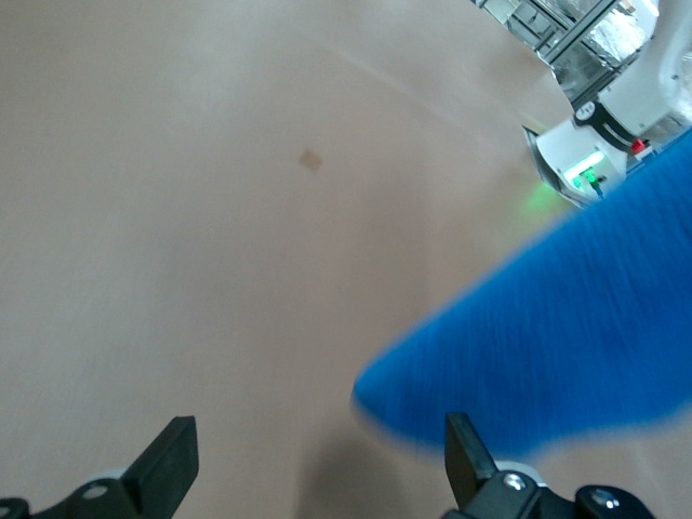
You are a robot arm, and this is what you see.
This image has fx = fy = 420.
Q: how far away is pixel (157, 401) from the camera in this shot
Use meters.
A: 0.282
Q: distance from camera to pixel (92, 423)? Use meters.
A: 0.258
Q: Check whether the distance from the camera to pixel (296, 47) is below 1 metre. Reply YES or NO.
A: YES
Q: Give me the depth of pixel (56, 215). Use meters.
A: 0.310
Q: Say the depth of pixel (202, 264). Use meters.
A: 0.353
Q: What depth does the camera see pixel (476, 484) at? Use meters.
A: 0.113
